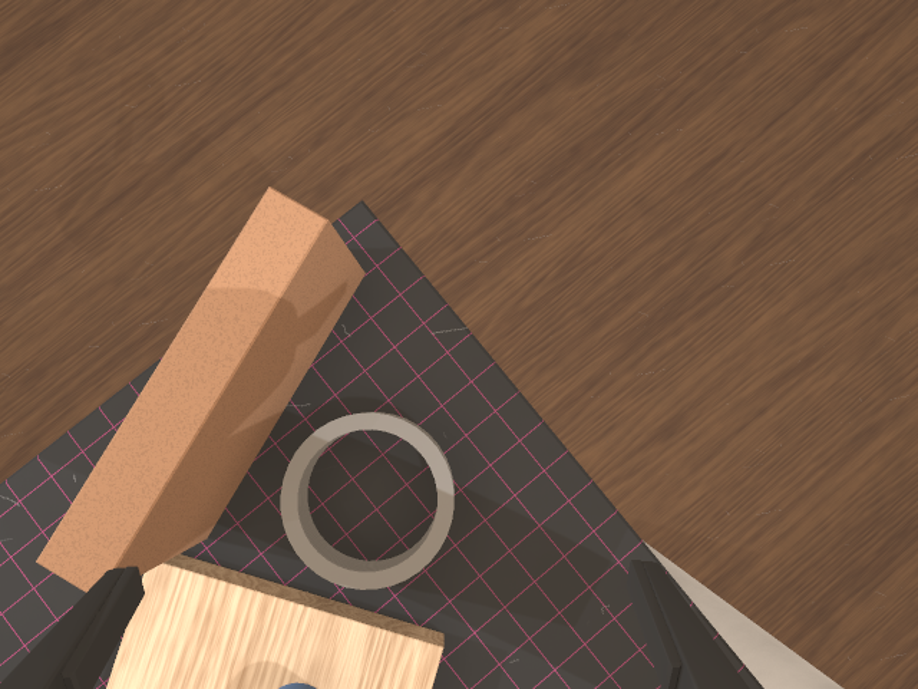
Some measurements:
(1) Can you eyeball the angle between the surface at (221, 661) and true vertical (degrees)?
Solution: 90 degrees
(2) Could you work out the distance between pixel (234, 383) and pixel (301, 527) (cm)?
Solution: 11.1 centimeters
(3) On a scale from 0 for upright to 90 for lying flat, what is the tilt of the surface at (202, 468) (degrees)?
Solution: 0 degrees
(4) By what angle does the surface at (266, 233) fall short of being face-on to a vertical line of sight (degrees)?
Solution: 0 degrees
